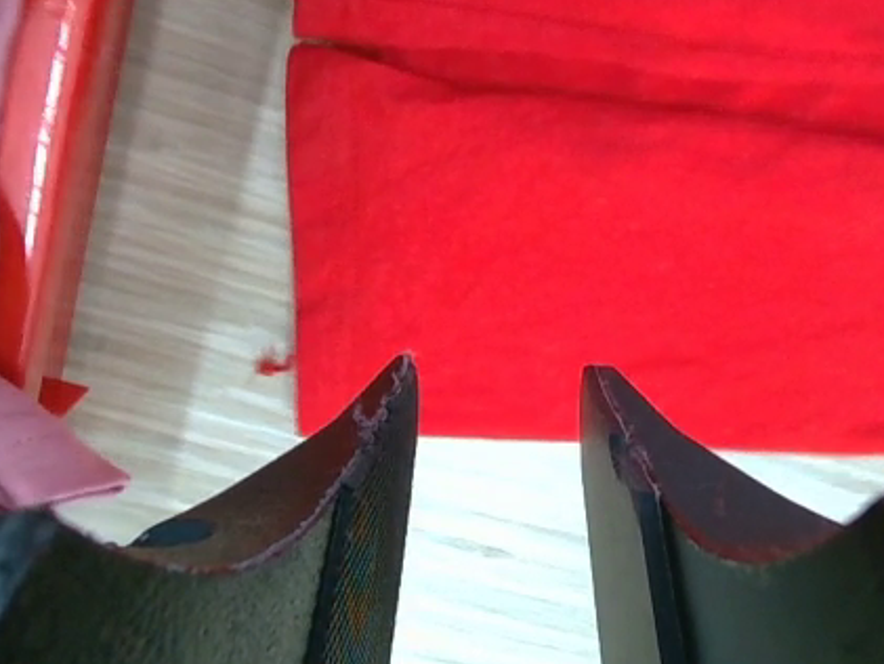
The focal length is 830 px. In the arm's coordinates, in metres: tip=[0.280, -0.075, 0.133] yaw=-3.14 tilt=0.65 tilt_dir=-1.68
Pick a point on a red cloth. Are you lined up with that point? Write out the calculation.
Red cloth: at (775, 95)
Where the gripper would land, going straight down: (475, 251)
Error right in the picture ≈ 0.092 m
Error up in the picture ≈ 0.050 m
Picture right, in the arm's axes = (cos(yaw), sin(yaw)) = (cos(-3.14), sin(-3.14)) = (-1.000, -0.002)
Picture up, in the arm's axes = (-sin(yaw), cos(yaw)) = (0.002, -1.000)
Move = error right × picture right + error up × picture up = 0.092 × (-1.000, -0.002) + 0.050 × (0.002, -1.000) = (-0.092, -0.050) m
Target = tip + move = (0.280, -0.075) + (-0.092, -0.050) = (0.188, -0.125) m
Length of the move = √((-0.092)² + (-0.050)²) = 0.105 m
Lined up (within 0.02 m)? 0.105 ≥ 0.02, so no
